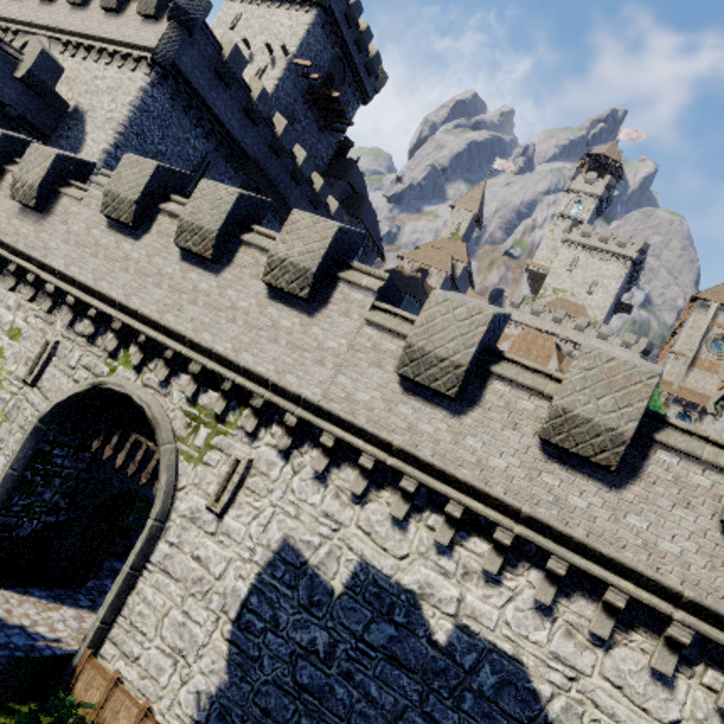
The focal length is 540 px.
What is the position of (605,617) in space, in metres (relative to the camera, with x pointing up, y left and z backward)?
(-4.32, -4.10, -8.87)

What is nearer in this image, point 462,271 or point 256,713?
point 256,713

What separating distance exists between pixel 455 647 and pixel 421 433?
3.96 metres

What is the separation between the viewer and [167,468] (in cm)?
1252

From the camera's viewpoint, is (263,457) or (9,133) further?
(9,133)

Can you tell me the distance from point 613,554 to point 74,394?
43.3 ft

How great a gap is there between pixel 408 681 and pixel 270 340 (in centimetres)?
751

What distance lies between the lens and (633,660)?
8659mm

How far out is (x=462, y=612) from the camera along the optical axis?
383 inches

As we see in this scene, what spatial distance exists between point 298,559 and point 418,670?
3164 millimetres

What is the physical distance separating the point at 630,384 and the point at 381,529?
5.34m

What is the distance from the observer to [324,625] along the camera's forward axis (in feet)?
34.3

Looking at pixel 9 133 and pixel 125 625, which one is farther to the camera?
pixel 9 133

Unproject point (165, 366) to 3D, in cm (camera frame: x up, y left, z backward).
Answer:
(-14, 495, -1358)

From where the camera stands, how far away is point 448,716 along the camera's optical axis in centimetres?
926

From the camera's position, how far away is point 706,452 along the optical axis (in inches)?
347

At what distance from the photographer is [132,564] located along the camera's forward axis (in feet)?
39.5

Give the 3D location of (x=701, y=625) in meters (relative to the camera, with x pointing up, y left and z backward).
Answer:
(-4.11, -5.28, -8.19)

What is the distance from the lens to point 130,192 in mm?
14593

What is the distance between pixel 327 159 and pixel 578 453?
151 feet

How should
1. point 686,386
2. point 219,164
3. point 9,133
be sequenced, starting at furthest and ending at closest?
1. point 686,386
2. point 219,164
3. point 9,133

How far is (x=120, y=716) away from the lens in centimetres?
1109

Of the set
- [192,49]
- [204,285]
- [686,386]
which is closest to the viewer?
[204,285]
